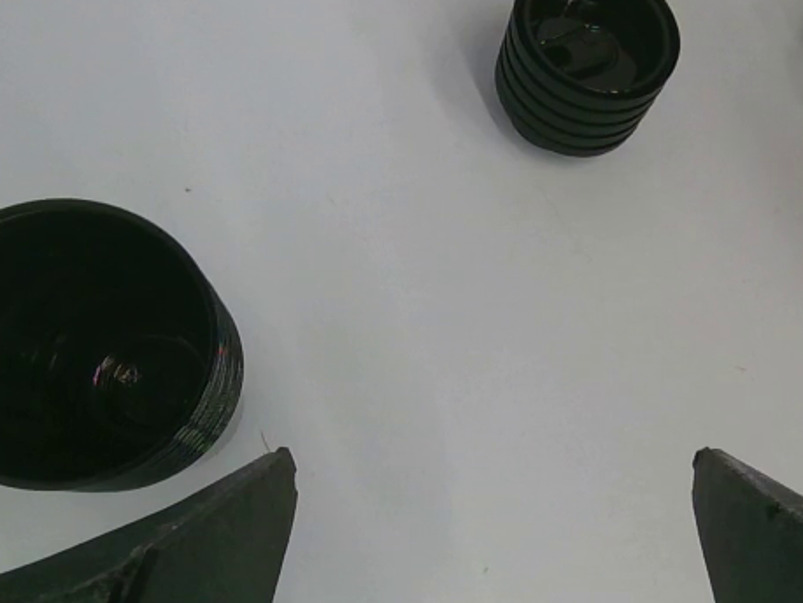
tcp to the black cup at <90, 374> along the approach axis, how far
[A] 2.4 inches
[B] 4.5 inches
B
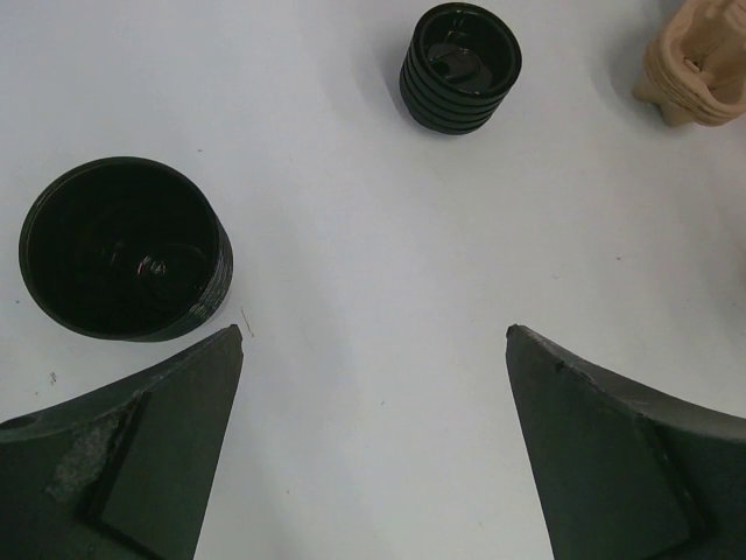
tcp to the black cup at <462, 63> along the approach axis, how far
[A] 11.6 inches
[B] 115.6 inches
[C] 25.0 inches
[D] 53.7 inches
A
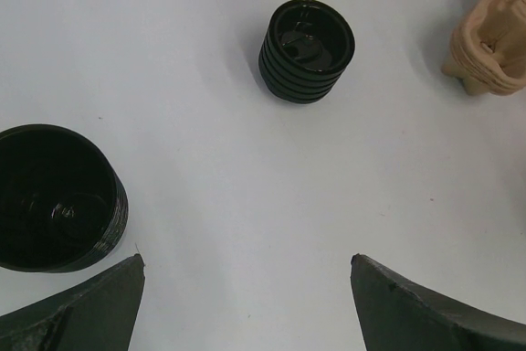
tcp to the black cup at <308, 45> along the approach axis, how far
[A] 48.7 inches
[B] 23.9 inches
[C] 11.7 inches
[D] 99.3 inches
C
